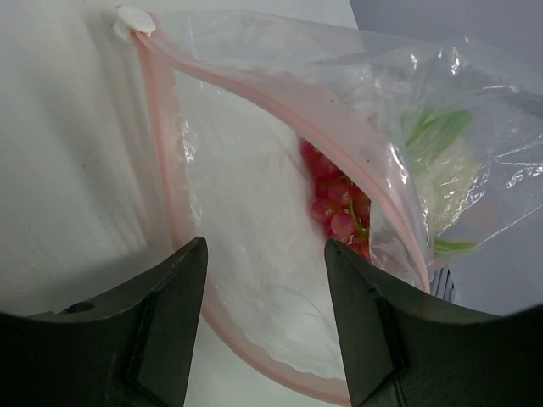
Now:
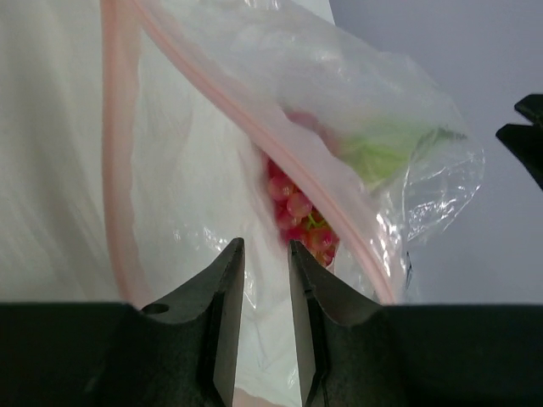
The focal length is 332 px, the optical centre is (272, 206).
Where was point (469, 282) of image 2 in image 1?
[518, 305]
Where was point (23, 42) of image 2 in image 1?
[116, 91]
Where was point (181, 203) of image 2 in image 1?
[237, 223]
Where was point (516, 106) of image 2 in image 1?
moved
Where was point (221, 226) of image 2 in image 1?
[272, 245]
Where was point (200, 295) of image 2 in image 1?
on the gripper
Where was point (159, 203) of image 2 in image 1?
[220, 223]
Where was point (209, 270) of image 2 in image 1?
on the gripper
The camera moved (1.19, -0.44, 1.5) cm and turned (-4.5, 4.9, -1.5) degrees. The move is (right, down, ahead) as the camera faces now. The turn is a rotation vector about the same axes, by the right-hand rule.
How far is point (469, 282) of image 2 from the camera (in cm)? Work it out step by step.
Match in image 1: (518, 305)
Lens distortion: small
With the camera's turn undone = (518, 305) rotated by (4.5, -4.9, 1.5) degrees = (470, 278)
Parallax in y = 278 - 282 = -4 px, too small to triangulate
Depth by eye ~ 58.5 cm
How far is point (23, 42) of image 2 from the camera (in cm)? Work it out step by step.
Match in image 1: (116, 91)
Lens distortion: small
With the camera's turn undone = (116, 91) rotated by (4.5, -4.9, 1.5) degrees = (78, 50)
Parallax in x = 78 - 23 = 55 px
Pixels from centre = 78 - 272 = -194 px
Depth = (focal length * move right - pixels from centre * move ahead) / parallax = (332 * 1.19 - (-194) * 1.5) / 55 = (395.08 - (-291)) / 55 = 686.08 / 55 = 12.5 cm
